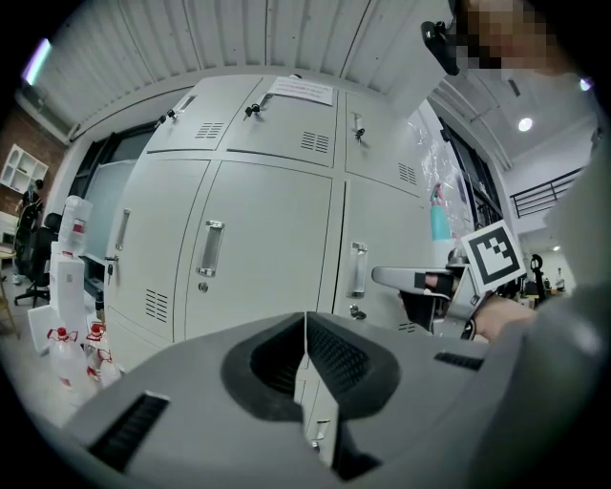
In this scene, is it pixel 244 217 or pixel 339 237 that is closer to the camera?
pixel 244 217

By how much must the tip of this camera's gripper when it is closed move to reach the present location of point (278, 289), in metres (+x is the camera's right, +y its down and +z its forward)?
(-0.062, 0.031, 0.152)

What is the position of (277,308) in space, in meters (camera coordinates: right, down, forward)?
(-0.056, 0.119, 0.256)

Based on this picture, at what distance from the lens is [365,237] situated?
0.998ft

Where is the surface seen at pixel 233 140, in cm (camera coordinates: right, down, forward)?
(-18.4, -26.1, 29.1)

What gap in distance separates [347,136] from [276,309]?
0.476 m

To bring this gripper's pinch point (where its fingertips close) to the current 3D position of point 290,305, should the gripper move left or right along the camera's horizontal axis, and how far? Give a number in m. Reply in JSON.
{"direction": "left", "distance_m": 0.039}

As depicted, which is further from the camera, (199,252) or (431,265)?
(431,265)

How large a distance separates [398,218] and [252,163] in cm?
37.8

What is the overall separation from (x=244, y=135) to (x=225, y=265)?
323mm

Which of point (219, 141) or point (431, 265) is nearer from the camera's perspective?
point (219, 141)

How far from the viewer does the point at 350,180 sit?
0.322 metres

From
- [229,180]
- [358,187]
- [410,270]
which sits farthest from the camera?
[358,187]

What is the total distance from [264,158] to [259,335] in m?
0.346

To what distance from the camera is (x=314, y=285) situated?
0.274m

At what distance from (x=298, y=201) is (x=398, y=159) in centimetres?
36.1

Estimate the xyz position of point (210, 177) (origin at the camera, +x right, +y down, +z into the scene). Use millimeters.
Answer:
(-217, -152, 270)

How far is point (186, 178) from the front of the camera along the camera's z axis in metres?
0.261

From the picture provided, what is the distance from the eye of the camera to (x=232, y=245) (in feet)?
0.853

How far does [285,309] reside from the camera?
0.258 metres

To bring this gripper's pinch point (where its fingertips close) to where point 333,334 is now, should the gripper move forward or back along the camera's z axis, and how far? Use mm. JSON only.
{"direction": "back", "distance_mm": 34}

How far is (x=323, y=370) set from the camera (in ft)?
0.272

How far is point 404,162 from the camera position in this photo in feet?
1.215

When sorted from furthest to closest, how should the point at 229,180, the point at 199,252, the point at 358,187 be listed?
the point at 358,187
the point at 229,180
the point at 199,252

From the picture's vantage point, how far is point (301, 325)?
0.325ft

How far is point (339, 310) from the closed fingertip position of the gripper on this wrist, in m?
0.188

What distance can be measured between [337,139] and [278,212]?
268 millimetres
